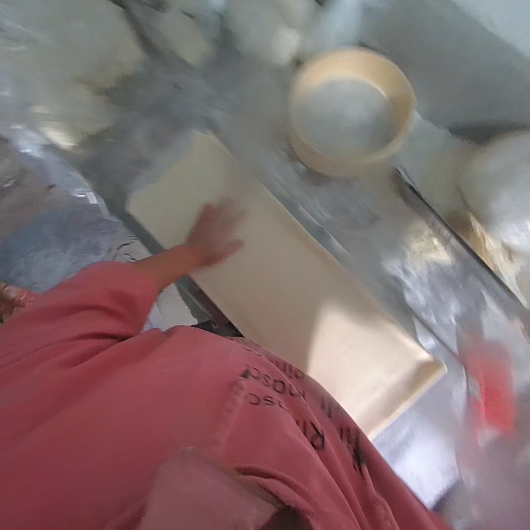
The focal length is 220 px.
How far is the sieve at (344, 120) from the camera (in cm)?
59.3
